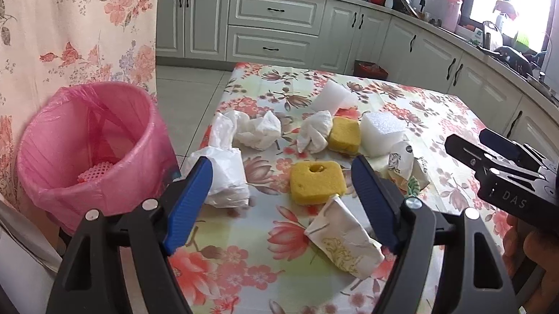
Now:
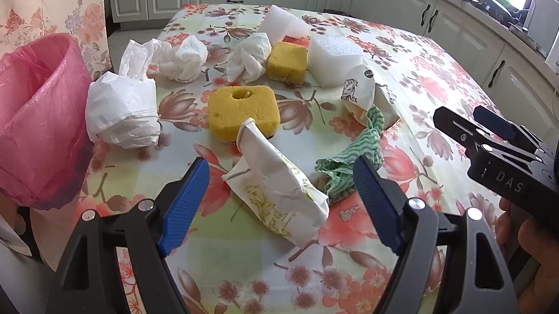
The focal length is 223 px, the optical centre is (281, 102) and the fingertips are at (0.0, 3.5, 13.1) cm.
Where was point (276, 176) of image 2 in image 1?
[352, 233]
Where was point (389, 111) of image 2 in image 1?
[423, 179]
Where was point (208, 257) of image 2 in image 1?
[292, 290]
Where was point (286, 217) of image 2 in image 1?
[357, 259]
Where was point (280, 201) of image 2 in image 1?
[354, 249]
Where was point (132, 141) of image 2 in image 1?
[227, 203]
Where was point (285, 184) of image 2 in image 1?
[358, 238]
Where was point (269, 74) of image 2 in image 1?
[330, 146]
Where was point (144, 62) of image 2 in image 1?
[230, 134]
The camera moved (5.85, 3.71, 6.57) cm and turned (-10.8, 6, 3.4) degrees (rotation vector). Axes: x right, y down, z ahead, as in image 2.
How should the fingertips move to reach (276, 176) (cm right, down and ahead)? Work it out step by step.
Match in image 1: (352, 233)
Lens distortion: too large to triangulate
Depth by eye: about 14.3 cm
Right of the camera: about -0.4 cm
Down from the camera: about 4.9 cm
From the fingertips = (right, down, depth) - fingertips = (-0.4, 4.9, 14.3) - (0.0, 3.5, 13.1) = (-0.4, 1.4, 1.2) cm
Between the fingers? maybe
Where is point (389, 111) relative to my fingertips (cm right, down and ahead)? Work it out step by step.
Match in image 1: (423, 179)
Lens distortion: too large to triangulate
Depth by eye: about 24.1 cm
Right of the camera: about 12.7 cm
Down from the camera: about 1.1 cm
From the fingertips = (right, down, depth) - fingertips = (12.7, 1.1, 24.1) - (0.0, 3.5, 13.1) = (12.7, -2.4, 11.0) cm
Between the fingers? no
